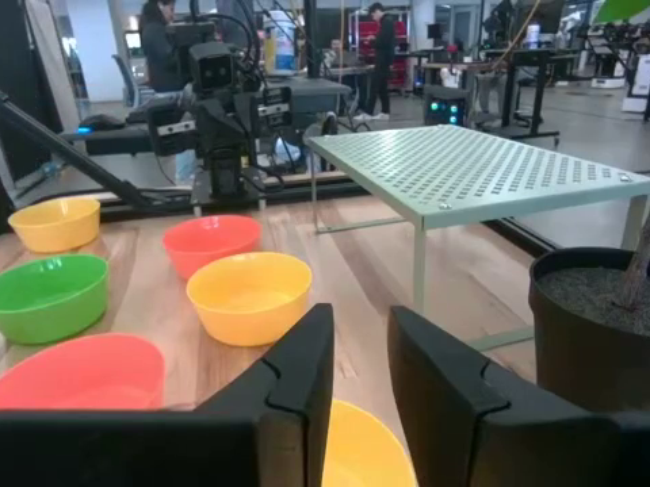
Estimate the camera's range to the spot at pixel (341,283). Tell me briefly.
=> The camera is 504 mm from the spot at pixel (341,283).
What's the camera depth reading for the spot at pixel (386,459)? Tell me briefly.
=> It's about 243 mm away.
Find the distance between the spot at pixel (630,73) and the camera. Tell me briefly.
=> Roughly 5315 mm from the viewpoint.
